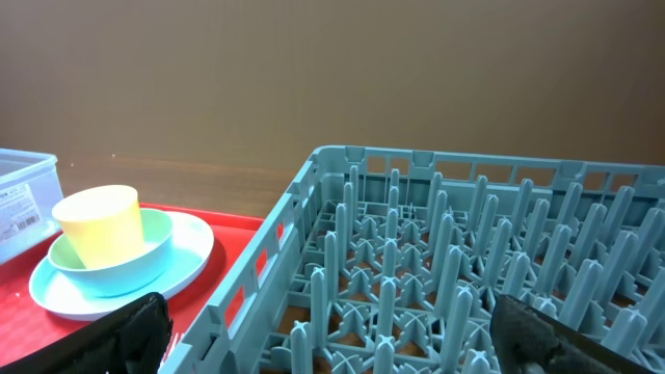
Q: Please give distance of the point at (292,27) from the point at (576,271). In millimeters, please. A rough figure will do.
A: approx. 522 millimeters
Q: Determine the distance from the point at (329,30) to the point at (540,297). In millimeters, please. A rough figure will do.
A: approx. 469 millimeters
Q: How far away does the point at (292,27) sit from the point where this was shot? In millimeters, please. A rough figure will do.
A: approx. 555 millimeters
